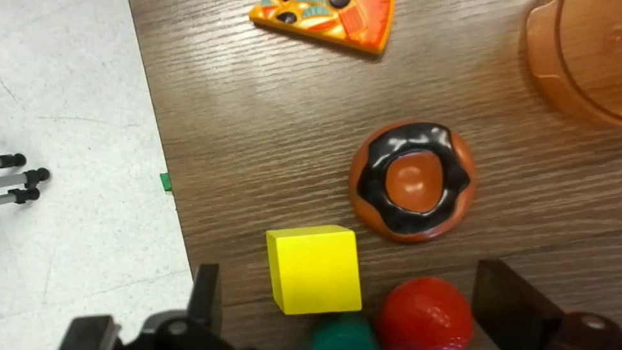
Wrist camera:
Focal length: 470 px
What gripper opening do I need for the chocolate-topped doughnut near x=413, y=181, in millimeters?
approx. 58 millimeters
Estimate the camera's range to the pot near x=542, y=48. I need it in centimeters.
approx. 19.0 centimeters
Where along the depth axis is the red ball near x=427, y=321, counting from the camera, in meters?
approx. 0.217 meters
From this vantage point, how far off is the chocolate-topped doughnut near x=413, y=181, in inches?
approx. 8.6 inches
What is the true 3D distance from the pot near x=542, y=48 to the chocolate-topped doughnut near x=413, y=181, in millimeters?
approx. 73 millimeters
